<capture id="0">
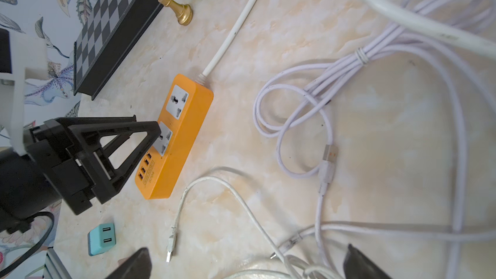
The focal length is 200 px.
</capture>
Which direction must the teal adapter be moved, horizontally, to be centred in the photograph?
Right.
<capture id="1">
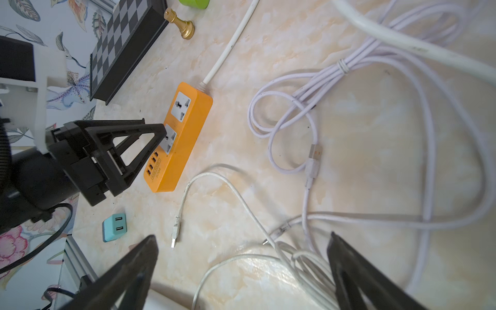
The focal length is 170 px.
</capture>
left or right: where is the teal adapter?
Left.
